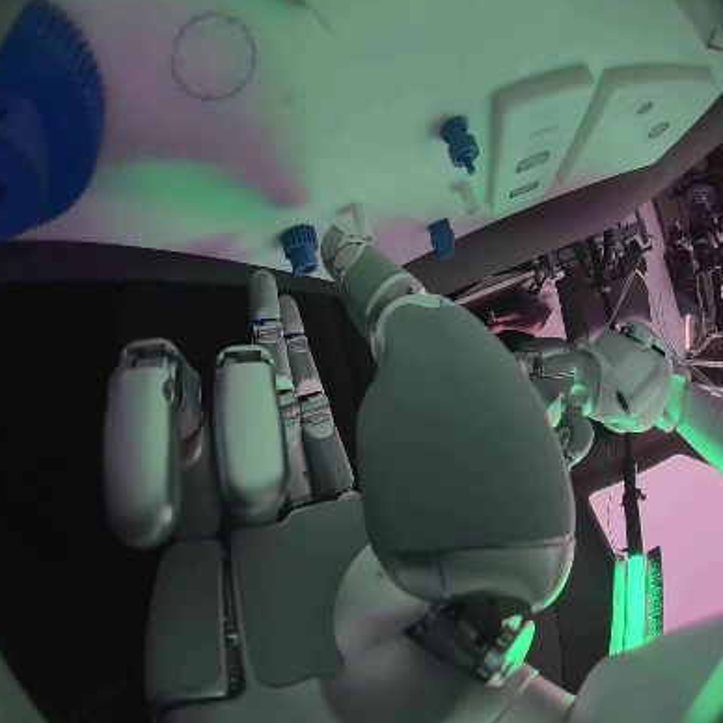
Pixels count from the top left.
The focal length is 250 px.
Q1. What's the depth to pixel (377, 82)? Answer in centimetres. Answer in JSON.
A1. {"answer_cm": 6.6}

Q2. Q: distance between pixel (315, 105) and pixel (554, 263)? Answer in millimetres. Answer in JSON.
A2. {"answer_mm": 1431}

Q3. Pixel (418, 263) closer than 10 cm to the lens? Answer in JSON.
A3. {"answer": false}

